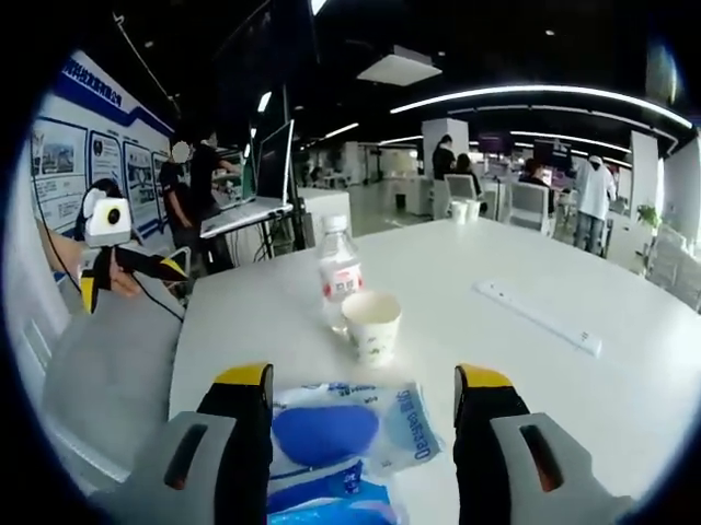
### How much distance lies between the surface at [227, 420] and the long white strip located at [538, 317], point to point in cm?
45.1cm

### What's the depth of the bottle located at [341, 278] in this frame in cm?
30.1cm

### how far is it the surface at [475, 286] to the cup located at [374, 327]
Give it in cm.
30.6cm

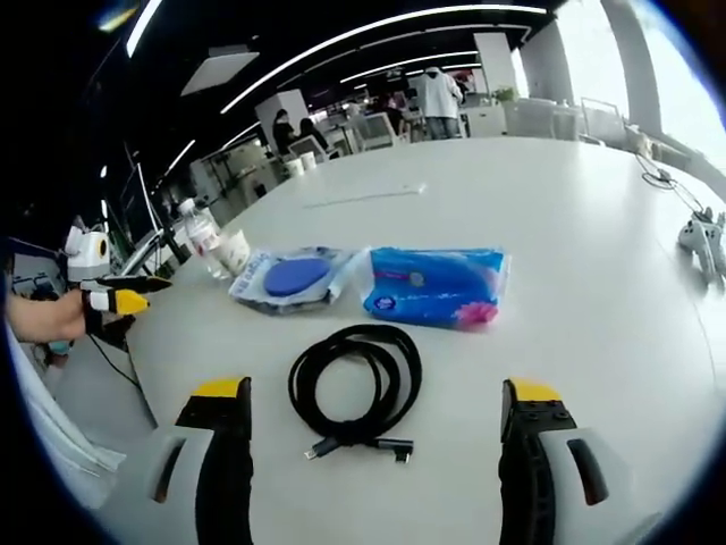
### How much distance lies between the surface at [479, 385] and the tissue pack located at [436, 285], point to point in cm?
10.5cm

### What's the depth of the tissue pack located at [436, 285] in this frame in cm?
22.7cm

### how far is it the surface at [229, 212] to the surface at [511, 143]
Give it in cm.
516.9cm

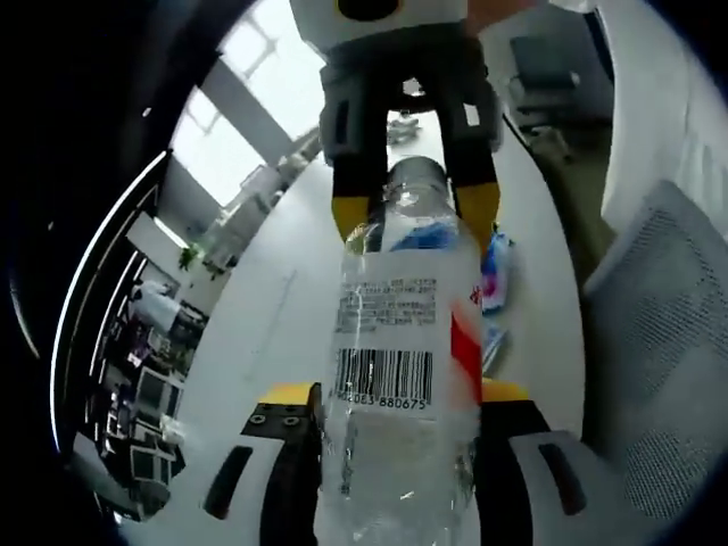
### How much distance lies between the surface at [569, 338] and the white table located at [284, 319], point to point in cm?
50.8cm

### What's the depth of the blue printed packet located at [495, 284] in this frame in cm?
25.1cm

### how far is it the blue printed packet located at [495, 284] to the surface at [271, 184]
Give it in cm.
236.1cm

